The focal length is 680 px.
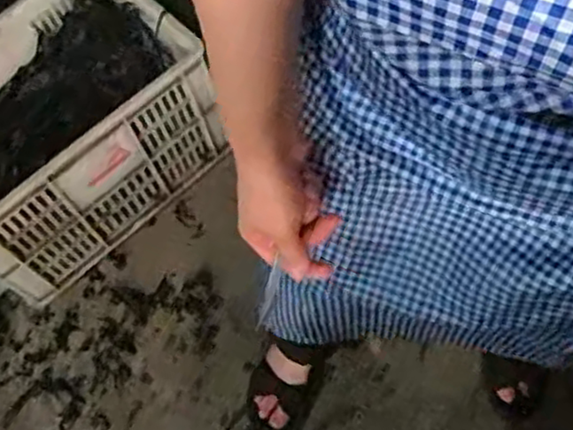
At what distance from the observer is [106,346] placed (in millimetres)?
1301

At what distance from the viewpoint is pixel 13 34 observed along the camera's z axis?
125.3 cm

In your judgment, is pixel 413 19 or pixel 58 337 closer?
pixel 413 19

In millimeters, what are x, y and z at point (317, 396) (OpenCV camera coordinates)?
(54, 319, 1238)

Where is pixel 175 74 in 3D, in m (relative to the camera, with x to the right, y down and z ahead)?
(-0.185, -0.235, 1.119)

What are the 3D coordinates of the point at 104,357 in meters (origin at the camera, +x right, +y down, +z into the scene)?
(-0.340, 0.264, 1.292)

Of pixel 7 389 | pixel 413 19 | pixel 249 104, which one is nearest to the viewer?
pixel 413 19

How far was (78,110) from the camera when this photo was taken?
4.449ft

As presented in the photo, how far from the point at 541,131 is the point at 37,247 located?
0.990 metres

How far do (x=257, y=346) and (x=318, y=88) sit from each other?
81.3 cm

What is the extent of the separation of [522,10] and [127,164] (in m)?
1.063

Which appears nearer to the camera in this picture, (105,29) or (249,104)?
(249,104)

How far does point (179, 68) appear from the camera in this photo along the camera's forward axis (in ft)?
3.695

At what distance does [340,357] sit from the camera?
1.260 meters

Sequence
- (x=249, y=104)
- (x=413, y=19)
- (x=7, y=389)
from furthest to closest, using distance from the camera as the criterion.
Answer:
1. (x=7, y=389)
2. (x=249, y=104)
3. (x=413, y=19)

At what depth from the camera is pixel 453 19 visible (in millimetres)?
242

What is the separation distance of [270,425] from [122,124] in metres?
0.573

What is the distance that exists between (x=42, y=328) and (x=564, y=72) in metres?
1.252

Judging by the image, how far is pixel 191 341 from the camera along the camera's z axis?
1300mm

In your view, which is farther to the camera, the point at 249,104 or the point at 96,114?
the point at 96,114

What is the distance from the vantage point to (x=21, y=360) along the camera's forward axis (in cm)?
130.5

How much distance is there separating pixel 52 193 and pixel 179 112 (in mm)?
260

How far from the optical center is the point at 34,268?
4.004 feet
